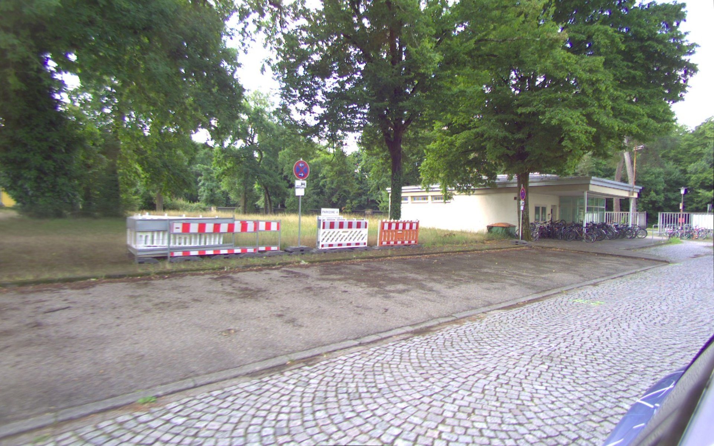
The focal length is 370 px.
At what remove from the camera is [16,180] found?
10042mm

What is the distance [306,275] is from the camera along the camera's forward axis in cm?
862

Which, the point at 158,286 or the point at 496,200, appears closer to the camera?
the point at 158,286

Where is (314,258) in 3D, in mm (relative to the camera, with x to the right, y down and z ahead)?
(-1114, 1128, 10933)

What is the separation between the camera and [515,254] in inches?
589

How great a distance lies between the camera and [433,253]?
13.8 metres

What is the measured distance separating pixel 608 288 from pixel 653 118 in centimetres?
1378

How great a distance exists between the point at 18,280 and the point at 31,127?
528 cm

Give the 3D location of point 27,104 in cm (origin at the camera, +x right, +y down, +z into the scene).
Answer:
(-865, -292, 984)

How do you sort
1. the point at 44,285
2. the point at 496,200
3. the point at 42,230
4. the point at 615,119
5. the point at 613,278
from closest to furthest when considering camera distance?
the point at 44,285, the point at 42,230, the point at 613,278, the point at 615,119, the point at 496,200

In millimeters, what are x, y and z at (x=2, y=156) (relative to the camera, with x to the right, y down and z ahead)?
(-9027, -1544, 9511)

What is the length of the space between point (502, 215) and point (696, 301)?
2062 centimetres

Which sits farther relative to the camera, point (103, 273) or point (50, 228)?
point (50, 228)

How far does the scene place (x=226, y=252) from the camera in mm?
10340

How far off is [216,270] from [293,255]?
111 inches

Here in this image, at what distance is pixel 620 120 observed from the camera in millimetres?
15262

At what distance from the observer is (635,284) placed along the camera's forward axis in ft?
29.8

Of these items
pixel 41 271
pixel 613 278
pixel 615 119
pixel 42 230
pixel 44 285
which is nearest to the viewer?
pixel 44 285

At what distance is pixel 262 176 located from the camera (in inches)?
2086

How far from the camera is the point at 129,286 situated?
6988 mm

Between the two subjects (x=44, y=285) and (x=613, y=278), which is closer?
(x=44, y=285)

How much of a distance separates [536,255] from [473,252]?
2.33 m

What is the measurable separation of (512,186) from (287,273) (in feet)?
70.9
